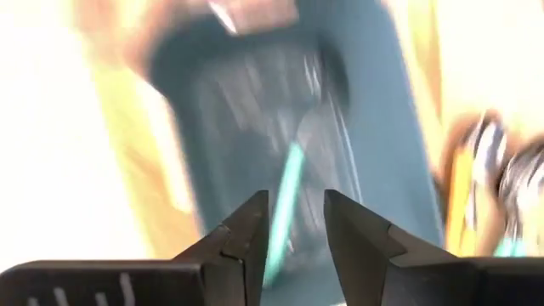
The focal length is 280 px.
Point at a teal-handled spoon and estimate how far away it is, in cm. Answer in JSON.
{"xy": [292, 166], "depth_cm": 22.8}
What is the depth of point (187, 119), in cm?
22.1
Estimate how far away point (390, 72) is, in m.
0.234
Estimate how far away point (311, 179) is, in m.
0.230
